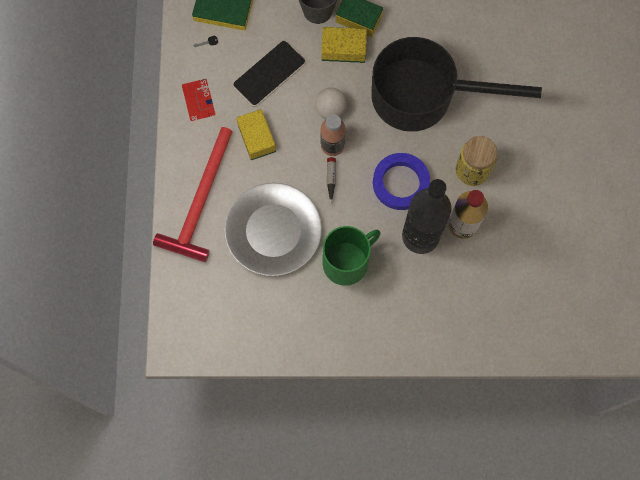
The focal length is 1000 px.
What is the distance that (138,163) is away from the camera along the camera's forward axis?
2.73 metres

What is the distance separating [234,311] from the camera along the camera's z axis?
77.34 inches

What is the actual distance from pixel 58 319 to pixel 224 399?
0.66m

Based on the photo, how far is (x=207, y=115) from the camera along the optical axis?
2076mm

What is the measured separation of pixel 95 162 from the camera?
91.75 inches

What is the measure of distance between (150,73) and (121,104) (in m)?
0.20

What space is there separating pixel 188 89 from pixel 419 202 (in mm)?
596

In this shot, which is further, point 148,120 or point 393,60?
point 148,120

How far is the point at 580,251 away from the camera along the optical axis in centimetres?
199.7

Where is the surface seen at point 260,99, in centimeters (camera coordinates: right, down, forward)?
(-12.4, -29.2, 207.8)

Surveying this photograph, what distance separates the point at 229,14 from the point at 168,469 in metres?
1.14

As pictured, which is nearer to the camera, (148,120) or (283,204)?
(283,204)

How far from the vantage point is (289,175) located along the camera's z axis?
6.697ft

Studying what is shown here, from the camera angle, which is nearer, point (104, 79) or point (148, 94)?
point (104, 79)

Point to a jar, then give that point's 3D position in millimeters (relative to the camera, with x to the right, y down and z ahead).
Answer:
[476, 160], at (302, -154, 1933)

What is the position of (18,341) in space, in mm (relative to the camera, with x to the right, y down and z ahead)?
(-524, 176, 1737)

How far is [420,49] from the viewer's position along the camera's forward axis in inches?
81.17

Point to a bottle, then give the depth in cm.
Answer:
(468,214), 187.8 cm

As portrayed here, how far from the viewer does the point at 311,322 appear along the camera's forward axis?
1.96 meters
